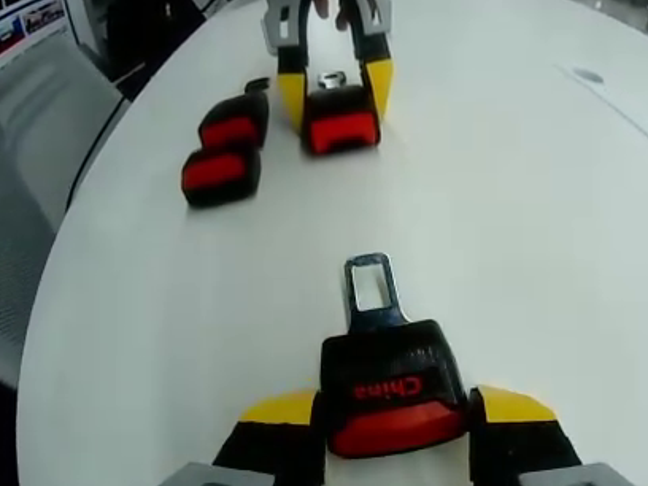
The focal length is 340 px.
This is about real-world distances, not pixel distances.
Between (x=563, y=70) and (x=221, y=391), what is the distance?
0.46m

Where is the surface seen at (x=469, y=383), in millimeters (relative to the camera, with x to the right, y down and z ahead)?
(58, 59, 121)

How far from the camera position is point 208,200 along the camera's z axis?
21.8 cm

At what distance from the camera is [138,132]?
356 mm

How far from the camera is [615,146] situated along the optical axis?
0.660 feet

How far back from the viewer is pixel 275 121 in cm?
28.9

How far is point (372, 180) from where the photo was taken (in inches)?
8.39

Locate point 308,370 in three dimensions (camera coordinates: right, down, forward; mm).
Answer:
(-8, 55, 139)

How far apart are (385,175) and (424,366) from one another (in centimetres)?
13.8

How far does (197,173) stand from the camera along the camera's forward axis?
207 mm

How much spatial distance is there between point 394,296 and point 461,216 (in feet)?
0.22

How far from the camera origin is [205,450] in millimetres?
122

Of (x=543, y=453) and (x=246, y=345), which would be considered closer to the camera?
(x=543, y=453)

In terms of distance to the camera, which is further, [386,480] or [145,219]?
[145,219]

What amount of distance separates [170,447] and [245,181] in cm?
16.0

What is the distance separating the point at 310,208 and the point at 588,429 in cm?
19.1

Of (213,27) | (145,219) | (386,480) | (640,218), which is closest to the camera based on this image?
(386,480)

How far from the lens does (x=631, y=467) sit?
0.07 metres

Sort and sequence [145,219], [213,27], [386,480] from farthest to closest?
[213,27] > [145,219] > [386,480]

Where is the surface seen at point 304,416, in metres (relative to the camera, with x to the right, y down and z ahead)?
(-0.007, 0.051, 0.089)

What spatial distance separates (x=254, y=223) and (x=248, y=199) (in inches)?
0.98

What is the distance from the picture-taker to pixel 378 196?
0.20 meters

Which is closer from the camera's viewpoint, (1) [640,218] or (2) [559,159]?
(1) [640,218]
